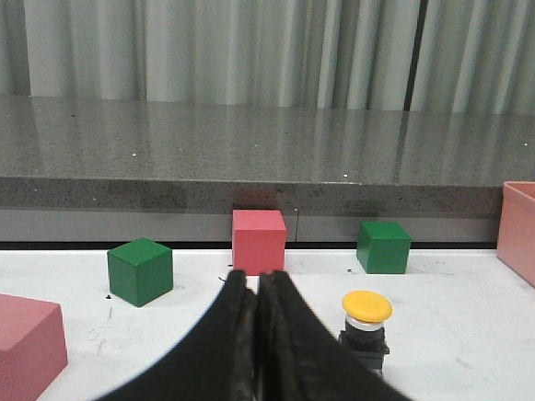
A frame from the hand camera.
Query: Trimming a strip off just one side edge, which side, right or left, would you crop to cut out the green cube at 140,264 but keep the pink cube at 16,333?
[A] left
[B] right
Result: B
Query: Looking from the camera, on which side of the green cube at 140,264 would you fail to find the pink cube at 16,333, left or right?
[A] left
[B] right
Result: B
